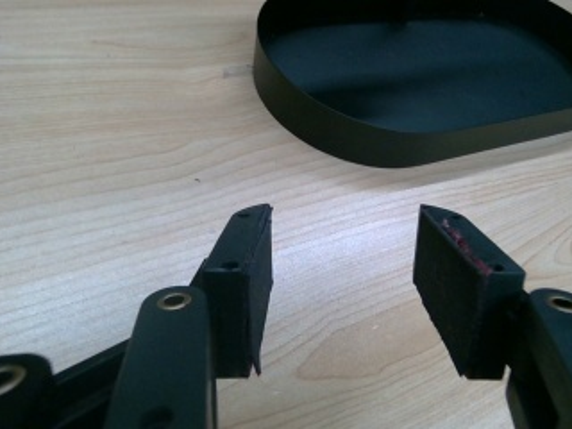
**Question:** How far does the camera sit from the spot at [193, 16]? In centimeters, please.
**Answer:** 27.7 cm

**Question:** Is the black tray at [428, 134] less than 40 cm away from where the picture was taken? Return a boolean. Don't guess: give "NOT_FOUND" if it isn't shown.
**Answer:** true

